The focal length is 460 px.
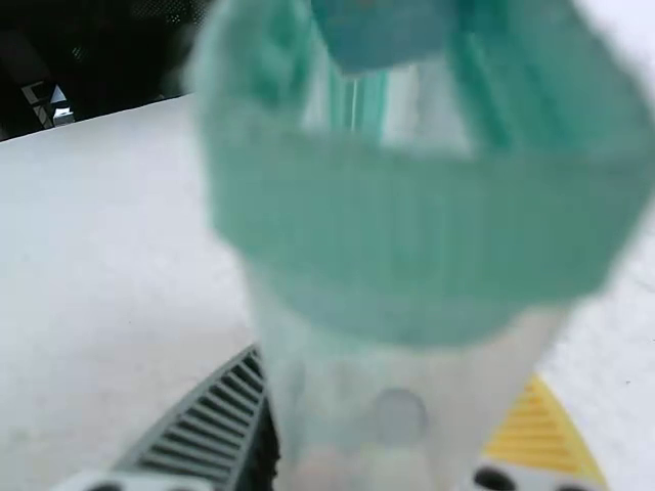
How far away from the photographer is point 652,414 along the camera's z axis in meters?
0.22

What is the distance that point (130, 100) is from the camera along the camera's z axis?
1.911 ft

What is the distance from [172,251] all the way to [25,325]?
3.72 inches

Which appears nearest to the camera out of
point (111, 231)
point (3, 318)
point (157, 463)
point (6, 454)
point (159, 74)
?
point (157, 463)

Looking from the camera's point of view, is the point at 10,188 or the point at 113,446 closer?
the point at 113,446

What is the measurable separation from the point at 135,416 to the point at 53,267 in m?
0.13

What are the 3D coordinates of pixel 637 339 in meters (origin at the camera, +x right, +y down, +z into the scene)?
(0.167, 0.050, 0.250)

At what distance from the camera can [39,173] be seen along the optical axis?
0.37 m

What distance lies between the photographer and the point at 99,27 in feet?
1.64

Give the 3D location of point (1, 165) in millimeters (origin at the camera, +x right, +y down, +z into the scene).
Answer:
(-269, -68, 382)

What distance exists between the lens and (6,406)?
242mm

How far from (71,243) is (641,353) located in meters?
0.35

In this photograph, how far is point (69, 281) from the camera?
0.975ft

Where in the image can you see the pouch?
(408,234)

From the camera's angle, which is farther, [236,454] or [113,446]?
[113,446]

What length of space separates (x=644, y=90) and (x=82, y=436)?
50.1 cm

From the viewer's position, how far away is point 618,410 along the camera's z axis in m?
0.22

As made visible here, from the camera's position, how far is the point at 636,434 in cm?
21.6
